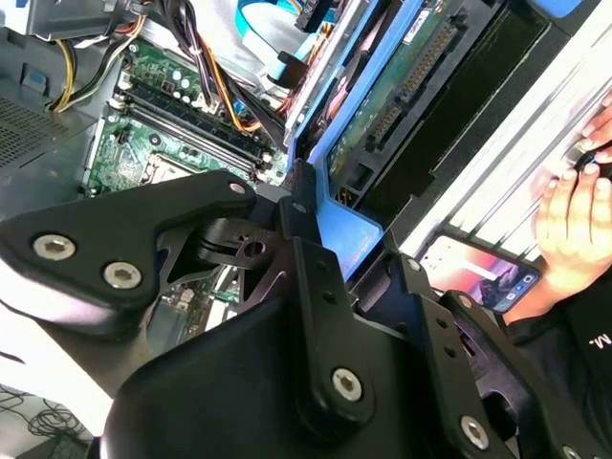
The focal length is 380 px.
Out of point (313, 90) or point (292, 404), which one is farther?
point (313, 90)

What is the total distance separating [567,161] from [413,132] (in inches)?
15.02

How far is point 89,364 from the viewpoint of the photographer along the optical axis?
62mm

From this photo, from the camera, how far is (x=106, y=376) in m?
0.062

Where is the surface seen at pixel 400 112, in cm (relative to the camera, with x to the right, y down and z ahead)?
(3.2, -3.8, 12.5)

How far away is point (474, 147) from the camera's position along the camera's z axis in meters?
0.220

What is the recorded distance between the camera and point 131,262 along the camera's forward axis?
70mm

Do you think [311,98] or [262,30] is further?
[262,30]

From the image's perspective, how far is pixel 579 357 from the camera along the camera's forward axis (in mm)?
543

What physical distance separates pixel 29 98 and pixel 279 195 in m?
0.356

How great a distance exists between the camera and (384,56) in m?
0.132

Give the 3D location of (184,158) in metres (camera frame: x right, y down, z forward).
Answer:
(-0.124, -0.071, 0.387)

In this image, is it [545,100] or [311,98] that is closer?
[311,98]

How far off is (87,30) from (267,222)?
0.763 feet

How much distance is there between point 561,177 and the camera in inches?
15.80

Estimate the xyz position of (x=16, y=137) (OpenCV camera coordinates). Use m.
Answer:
(-0.230, -0.072, 0.298)

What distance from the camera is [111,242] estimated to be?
7.2 cm

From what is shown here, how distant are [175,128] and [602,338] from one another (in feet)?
2.024

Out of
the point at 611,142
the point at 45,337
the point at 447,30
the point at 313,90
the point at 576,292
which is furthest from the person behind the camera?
the point at 576,292

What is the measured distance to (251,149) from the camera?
373 millimetres

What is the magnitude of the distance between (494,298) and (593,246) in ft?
0.453

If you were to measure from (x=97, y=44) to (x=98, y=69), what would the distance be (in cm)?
2.1

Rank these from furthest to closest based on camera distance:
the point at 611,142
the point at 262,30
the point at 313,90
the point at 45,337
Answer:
1. the point at 611,142
2. the point at 262,30
3. the point at 313,90
4. the point at 45,337
